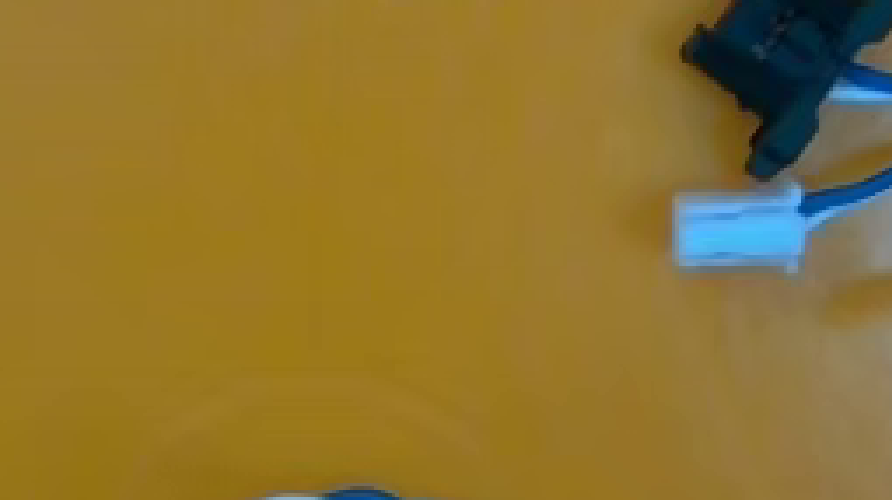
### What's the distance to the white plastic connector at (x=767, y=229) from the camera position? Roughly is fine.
4 in

